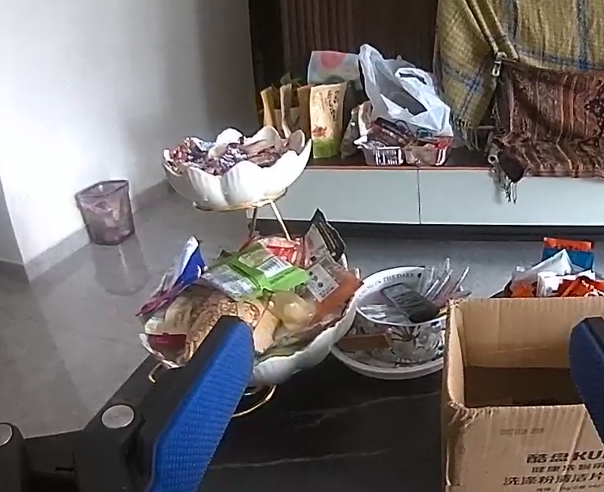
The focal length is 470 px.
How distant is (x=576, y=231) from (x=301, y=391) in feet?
4.033

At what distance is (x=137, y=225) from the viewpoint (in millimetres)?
2513

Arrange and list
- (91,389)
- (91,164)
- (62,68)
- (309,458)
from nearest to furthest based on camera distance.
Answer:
(309,458) < (91,389) < (62,68) < (91,164)

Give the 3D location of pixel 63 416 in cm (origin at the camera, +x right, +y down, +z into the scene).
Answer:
(-72.5, 50.3, 118.5)

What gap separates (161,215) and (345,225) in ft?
4.445

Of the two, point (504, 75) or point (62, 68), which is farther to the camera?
point (62, 68)

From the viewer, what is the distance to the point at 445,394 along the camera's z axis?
0.337 meters

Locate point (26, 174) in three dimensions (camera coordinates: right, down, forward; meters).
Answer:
(-1.340, -0.288, 1.933)

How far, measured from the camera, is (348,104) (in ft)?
5.512

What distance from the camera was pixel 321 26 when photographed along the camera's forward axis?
1.777m

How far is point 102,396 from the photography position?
1.263m

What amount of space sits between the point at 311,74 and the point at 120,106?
1345 mm

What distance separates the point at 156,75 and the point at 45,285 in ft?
5.069

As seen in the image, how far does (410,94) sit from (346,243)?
0.582 m

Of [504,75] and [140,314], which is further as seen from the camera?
[504,75]

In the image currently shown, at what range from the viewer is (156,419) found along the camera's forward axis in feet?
0.295

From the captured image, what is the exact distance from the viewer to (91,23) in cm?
217.0

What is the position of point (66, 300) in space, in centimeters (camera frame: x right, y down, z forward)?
(-102.2, 24.8, 182.2)

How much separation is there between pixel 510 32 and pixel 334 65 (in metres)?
0.706

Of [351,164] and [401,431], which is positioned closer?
[401,431]

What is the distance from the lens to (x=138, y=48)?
8.478 ft

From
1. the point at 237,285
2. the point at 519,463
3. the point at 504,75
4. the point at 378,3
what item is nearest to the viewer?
the point at 519,463

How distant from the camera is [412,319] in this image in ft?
1.796
